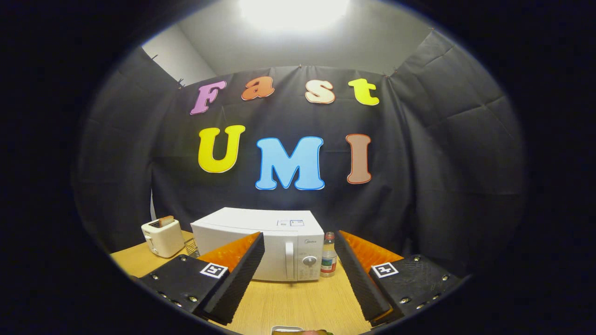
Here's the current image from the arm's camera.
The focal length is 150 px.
- From where this photo was taken, how far away is the shut microwave at [274, 257], in mm? Roughly is fine.
- 364mm
- From where this photo was taken, how far away is point [254, 64], in mm? Roughly is fine.
- 1036mm
- From where this photo was taken, how far away is point [190, 230], in mm? Roughly is fine.
- 724mm
